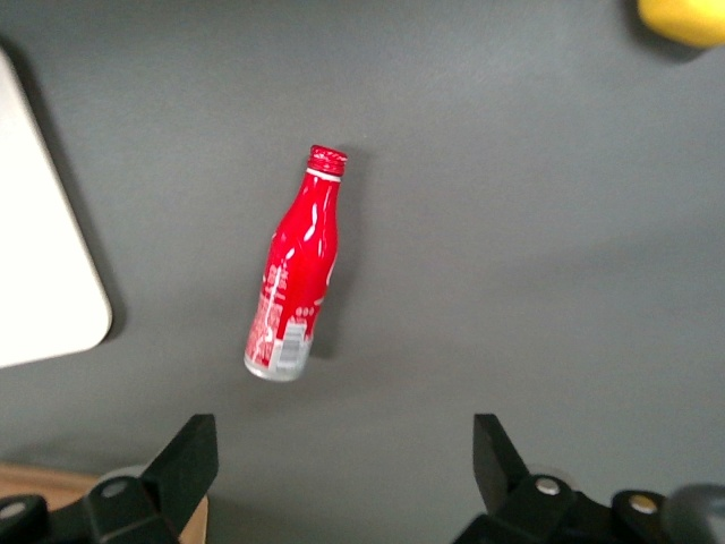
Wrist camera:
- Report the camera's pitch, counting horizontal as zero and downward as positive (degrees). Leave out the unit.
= 75
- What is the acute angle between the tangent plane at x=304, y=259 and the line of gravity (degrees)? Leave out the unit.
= 77
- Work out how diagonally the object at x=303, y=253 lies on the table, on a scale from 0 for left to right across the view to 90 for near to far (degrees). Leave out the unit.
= 74
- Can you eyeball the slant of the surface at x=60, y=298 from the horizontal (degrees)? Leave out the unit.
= 2
